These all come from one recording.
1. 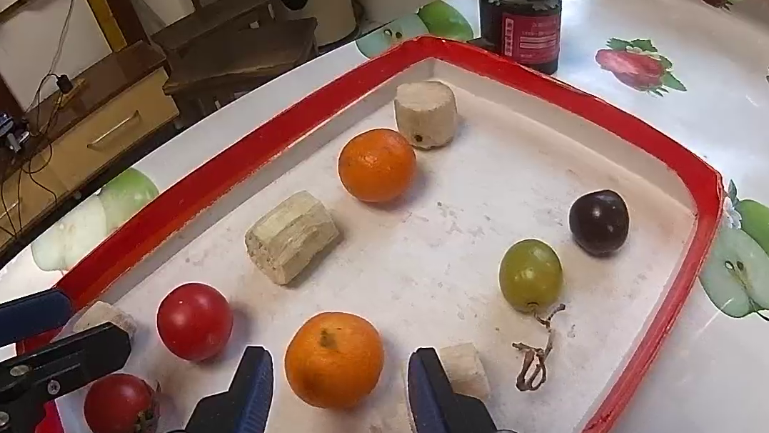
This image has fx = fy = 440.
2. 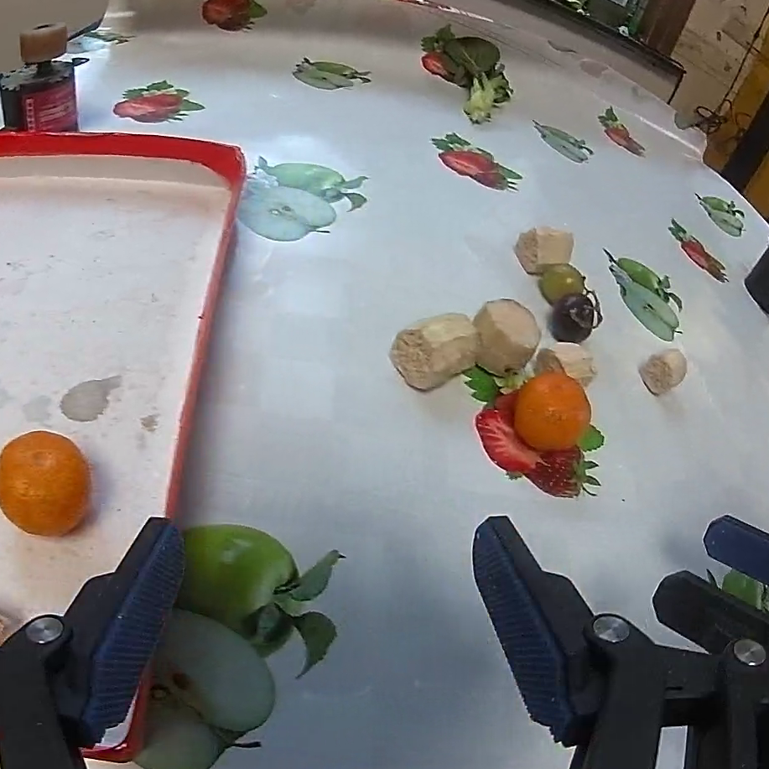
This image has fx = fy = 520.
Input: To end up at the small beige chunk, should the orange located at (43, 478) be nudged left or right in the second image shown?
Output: right
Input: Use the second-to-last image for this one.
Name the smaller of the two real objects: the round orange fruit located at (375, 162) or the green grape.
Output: green grape
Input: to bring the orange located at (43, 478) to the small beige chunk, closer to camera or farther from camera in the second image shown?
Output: farther
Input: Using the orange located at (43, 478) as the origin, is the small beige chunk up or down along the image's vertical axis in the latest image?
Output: up
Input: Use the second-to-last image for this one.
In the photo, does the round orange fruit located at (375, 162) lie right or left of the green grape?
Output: left
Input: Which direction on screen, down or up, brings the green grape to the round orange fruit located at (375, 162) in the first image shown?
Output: up
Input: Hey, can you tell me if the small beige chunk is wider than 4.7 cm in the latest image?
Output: no
